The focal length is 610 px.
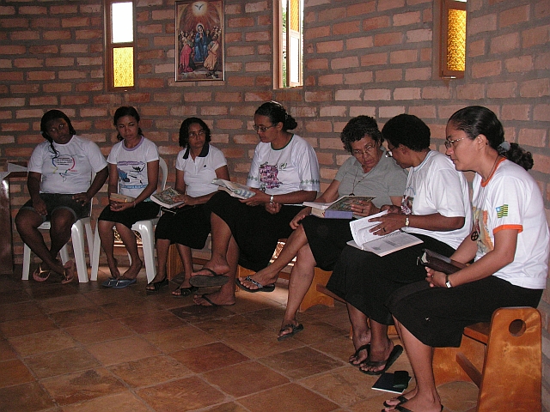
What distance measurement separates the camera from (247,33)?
15.9 feet

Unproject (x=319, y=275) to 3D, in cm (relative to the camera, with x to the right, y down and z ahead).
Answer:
(29, 45, 395)

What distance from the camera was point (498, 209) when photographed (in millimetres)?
2303

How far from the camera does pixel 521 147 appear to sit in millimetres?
2764

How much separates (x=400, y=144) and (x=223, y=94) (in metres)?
2.24

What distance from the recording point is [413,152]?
309 centimetres

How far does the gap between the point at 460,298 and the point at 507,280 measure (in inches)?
7.8

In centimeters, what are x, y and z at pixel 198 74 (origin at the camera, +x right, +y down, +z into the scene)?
(-64, -110, 505)

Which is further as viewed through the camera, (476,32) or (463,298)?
(476,32)

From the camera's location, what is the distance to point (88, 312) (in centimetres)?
404

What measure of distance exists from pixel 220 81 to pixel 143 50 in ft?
2.59

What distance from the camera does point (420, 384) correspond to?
2.56 m

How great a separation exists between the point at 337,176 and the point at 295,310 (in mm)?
855

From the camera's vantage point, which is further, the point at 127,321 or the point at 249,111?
the point at 249,111

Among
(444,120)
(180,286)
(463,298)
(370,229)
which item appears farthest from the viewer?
(180,286)

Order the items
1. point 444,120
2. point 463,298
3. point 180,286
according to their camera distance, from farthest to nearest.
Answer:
1. point 180,286
2. point 444,120
3. point 463,298

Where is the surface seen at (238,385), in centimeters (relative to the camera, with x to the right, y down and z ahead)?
(-17, 86, 289)

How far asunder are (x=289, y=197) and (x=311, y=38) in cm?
128

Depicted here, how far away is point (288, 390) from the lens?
2.84m

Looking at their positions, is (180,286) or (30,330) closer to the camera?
(30,330)

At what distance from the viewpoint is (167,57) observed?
5137mm

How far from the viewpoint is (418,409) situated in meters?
2.54

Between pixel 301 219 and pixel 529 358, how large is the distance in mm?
1627
